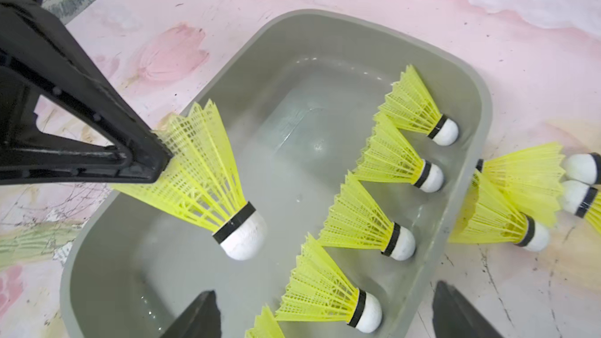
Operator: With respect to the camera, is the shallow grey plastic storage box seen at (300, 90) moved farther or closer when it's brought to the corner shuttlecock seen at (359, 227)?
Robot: Closer.
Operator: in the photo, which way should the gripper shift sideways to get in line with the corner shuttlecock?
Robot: Right.
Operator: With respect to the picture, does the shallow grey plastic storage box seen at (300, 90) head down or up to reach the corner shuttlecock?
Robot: Down.
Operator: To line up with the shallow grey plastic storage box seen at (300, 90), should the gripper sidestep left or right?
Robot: Left.
